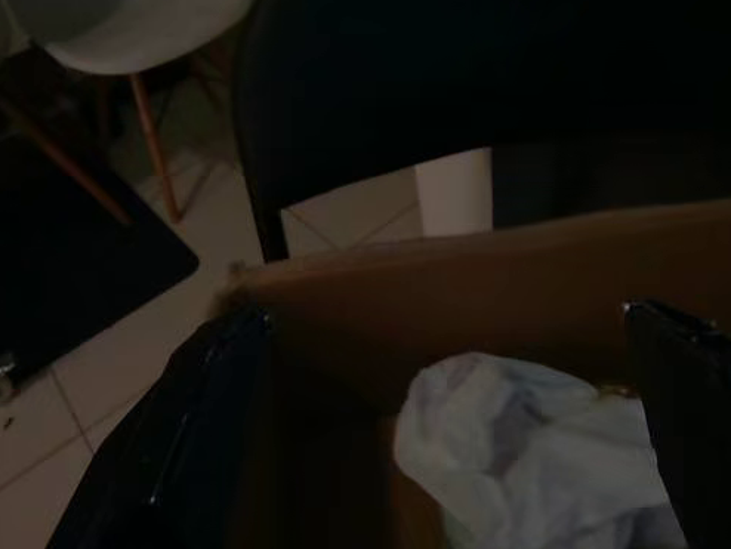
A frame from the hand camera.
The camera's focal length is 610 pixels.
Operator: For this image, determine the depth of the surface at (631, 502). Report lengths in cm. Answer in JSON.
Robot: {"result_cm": 30.0}
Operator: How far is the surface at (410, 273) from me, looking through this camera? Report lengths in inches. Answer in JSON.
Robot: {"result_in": 15.0}
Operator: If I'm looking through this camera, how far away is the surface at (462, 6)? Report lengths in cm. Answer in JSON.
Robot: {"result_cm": 41.3}
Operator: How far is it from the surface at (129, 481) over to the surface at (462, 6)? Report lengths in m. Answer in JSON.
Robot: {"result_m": 0.415}
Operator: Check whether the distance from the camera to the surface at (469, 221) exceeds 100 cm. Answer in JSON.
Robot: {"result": false}
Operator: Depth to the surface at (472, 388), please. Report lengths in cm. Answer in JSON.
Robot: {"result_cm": 35.2}
